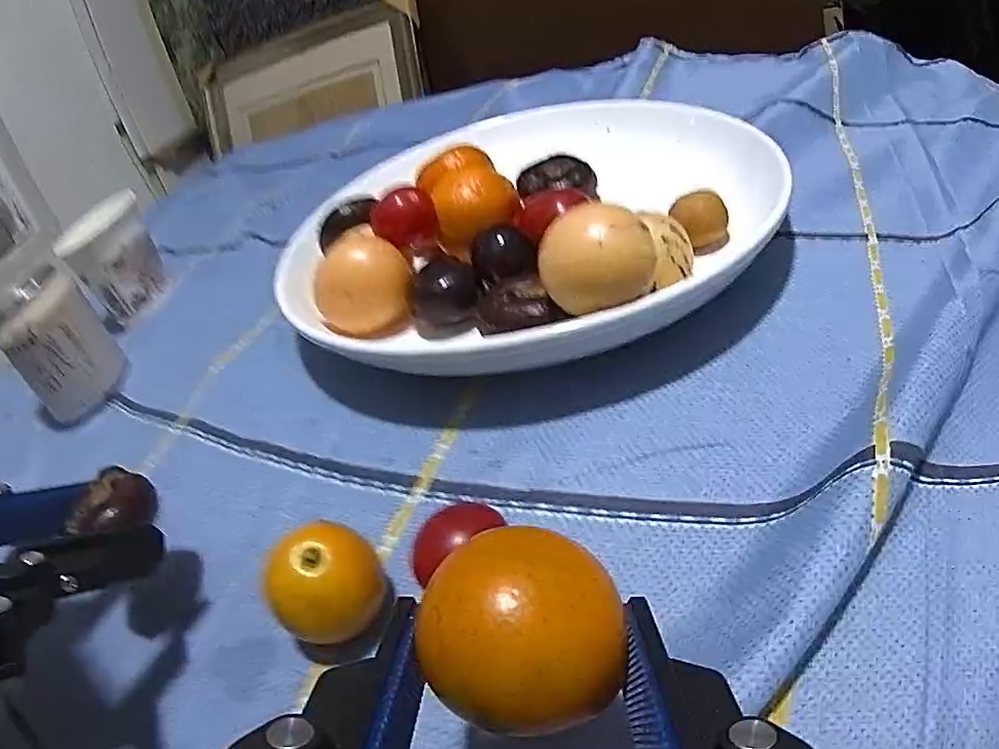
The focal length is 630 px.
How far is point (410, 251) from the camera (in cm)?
26.8
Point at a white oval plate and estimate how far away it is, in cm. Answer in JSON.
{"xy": [649, 151], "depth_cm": 34.0}
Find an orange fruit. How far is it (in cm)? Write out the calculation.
Position in the image: (522, 647)
Endpoints: (415, 630), (624, 630)
Apparent span = 624 - 415 = 209 px
Real span ≈ 3.5 cm
Distance from the camera = focal length · real span / apparent span = 630 · 3.5 / 209 = 10.6 cm
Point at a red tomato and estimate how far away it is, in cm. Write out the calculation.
Position in the image: (454, 518)
Endpoints: (412, 563), (486, 505)
Apparent span = √((486 - 412)² + (563 - 505)²) = 94 px
Real span ≈ 2.7 cm
Distance from the camera = focal length · real span / apparent span = 630 · 2.7 / 94 = 18.1 cm
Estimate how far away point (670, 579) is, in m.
0.176
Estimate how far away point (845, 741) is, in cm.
12.9
